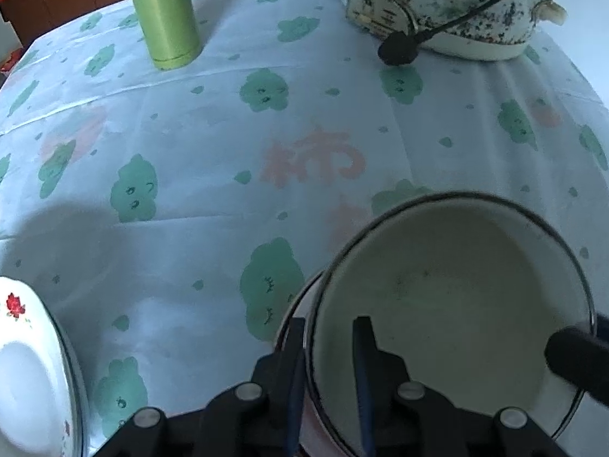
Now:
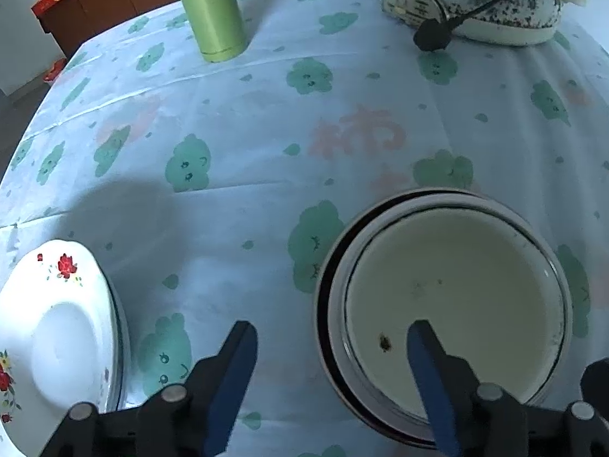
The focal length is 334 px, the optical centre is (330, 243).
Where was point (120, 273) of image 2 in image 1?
[68, 311]
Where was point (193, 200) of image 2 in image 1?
[140, 232]
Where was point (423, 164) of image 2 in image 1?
[383, 196]
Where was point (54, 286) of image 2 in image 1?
[4, 324]
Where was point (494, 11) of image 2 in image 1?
[466, 25]
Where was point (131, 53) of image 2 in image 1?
[81, 54]
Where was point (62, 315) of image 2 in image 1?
[16, 355]
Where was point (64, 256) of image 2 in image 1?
[11, 295]
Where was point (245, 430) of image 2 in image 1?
out of view
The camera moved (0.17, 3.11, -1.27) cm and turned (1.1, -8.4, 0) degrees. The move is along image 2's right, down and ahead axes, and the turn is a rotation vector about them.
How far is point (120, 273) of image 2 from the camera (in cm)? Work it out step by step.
Same point in image 1: (68, 311)
Lens distortion: too large to triangulate
Estimated depth ≈ 23.3 cm
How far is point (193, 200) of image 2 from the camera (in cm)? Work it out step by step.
Same point in image 1: (140, 232)
Lens distortion: too large to triangulate
Estimated depth ≈ 25.4 cm
